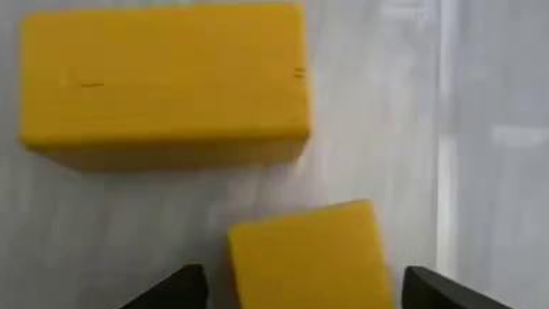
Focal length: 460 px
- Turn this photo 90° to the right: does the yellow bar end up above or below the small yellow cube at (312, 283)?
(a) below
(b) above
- b
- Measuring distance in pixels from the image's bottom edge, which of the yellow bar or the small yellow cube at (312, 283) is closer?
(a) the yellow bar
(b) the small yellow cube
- b
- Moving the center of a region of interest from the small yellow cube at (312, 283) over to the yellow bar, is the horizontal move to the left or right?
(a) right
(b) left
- b
